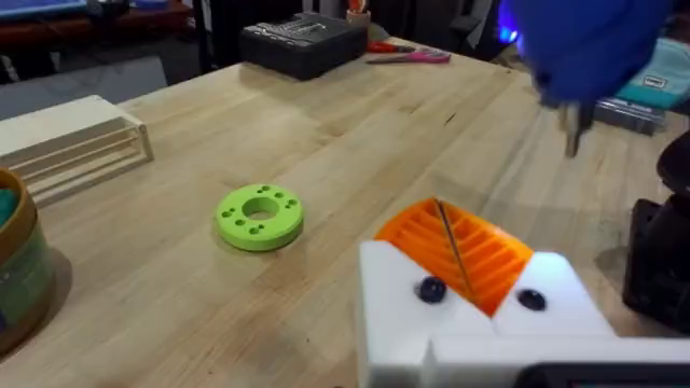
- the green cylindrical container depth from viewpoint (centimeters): 28.0
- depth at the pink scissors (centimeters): 86.7
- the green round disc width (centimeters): 8.7
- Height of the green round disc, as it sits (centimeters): 2.1
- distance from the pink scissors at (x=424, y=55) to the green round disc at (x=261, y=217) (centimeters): 61.7
